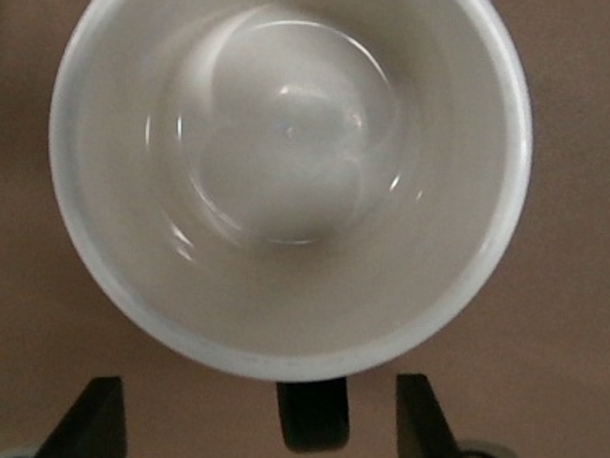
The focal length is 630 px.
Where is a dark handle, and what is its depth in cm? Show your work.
Position in the image: (314, 408)
Endpoints: (280, 418), (346, 413)
Apparent span = √((346 - 280)² + (418 - 413)²) = 66 px
True span ≈ 2.2 cm
Distance = focal length × true span / apparent span = 630 × 2.2 / 66 = 21.0 cm
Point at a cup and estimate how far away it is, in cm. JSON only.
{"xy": [292, 118], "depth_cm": 20.4}
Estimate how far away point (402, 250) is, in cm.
17.0
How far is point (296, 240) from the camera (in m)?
0.211
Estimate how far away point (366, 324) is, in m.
0.136
